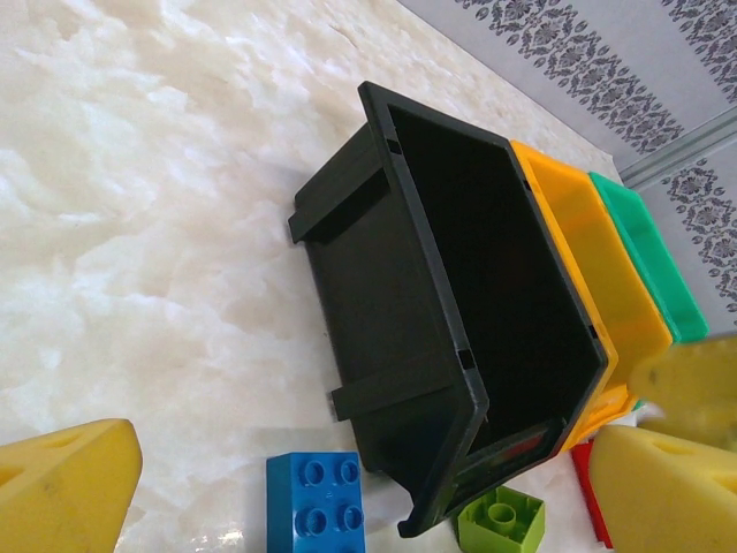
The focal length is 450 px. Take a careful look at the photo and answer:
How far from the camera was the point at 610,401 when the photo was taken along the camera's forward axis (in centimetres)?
29.6

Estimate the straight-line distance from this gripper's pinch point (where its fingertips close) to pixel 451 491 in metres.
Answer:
0.096

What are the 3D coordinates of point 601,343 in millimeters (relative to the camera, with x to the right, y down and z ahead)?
(123, 32, 230)

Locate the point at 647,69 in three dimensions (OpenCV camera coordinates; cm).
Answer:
(38.7, -28.4, 60.4)

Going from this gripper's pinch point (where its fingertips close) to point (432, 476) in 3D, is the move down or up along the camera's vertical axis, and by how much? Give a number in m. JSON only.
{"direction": "down", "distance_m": 0.037}

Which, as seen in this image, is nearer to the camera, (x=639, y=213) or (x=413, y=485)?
(x=413, y=485)

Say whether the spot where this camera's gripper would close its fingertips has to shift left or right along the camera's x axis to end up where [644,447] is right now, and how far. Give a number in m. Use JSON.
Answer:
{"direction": "right", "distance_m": 0.049}

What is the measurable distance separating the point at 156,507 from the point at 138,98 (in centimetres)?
17.8

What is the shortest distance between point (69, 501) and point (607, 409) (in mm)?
310

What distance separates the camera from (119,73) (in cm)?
21.2

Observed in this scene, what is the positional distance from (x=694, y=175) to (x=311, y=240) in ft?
2.592

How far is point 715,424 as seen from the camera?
164mm

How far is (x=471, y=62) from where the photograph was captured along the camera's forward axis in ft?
1.731

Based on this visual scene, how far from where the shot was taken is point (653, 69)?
60.6 cm

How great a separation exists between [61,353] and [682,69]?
0.778m

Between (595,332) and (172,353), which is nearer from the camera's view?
(172,353)

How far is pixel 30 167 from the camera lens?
0.169 metres

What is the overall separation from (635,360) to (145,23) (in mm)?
370

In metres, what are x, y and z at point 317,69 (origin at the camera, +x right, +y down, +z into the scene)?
(-0.031, -0.148, 0.317)

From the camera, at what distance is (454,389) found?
15.5 centimetres

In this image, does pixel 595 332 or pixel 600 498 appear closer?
pixel 600 498

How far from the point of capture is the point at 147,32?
0.766 feet

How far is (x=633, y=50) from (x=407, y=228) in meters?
0.586

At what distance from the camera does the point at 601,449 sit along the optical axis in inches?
3.56

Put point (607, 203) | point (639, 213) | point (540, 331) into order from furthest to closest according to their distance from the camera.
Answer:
point (639, 213) → point (607, 203) → point (540, 331)

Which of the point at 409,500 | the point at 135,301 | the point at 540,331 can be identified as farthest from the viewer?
the point at 540,331

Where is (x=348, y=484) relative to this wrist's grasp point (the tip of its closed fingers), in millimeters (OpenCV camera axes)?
(-6, 43, 78)
